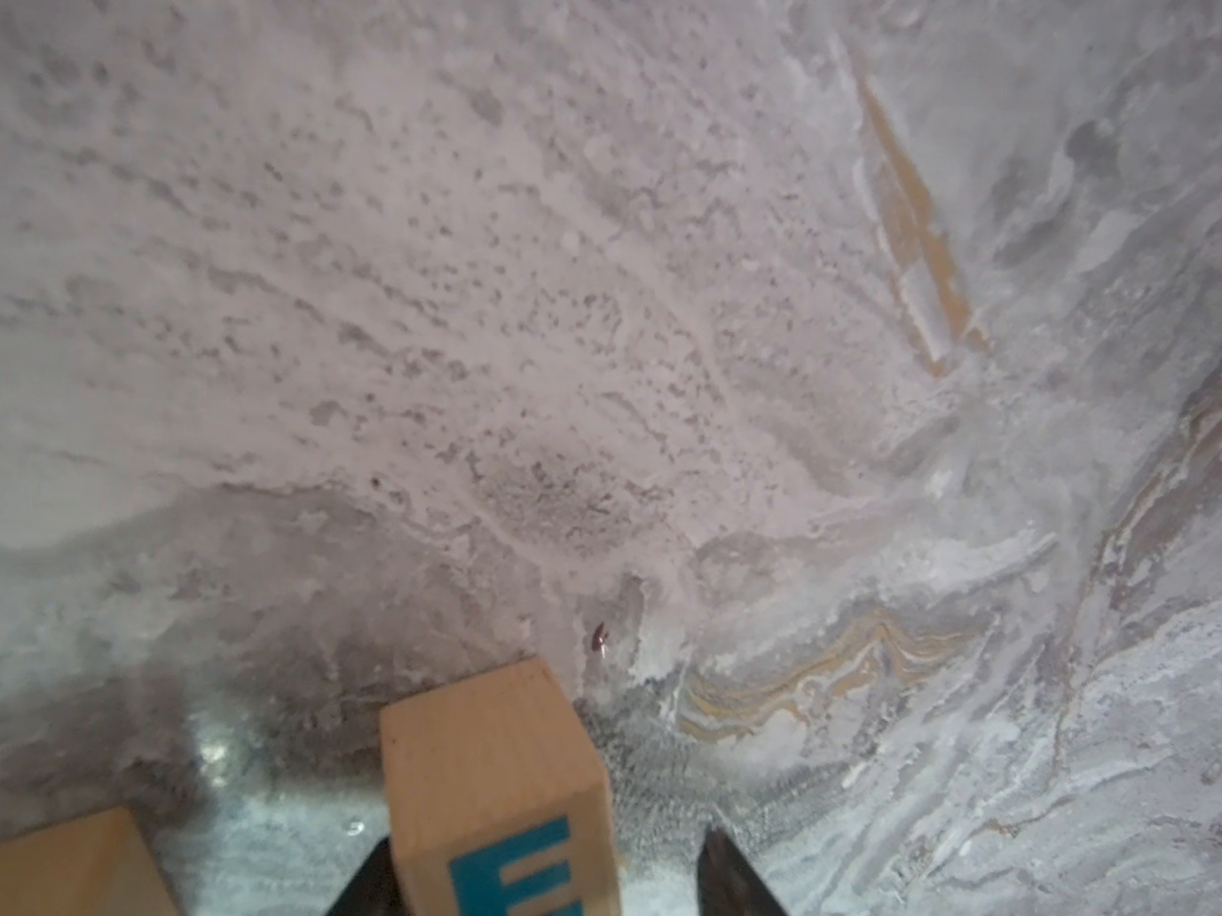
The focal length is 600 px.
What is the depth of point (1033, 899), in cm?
20.0
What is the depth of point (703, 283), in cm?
9.5
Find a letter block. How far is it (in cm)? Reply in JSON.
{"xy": [494, 770], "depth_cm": 8.3}
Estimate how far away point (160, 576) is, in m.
0.082
